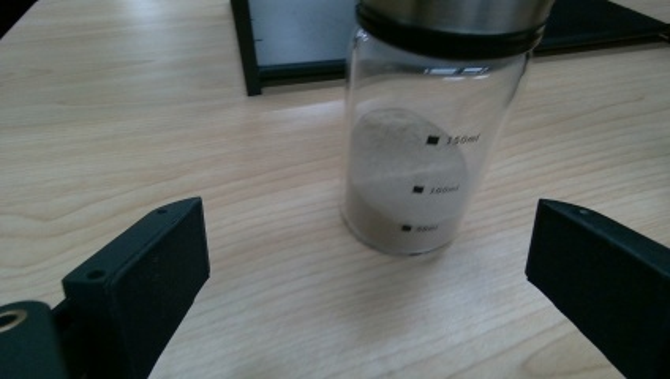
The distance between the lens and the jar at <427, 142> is 10.6cm.
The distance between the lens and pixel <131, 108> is 22.5cm.
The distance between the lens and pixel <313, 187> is 17.8cm.
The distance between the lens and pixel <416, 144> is 10.8cm.
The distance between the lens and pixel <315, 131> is 21.1cm.
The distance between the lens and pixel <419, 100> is 9.8cm.
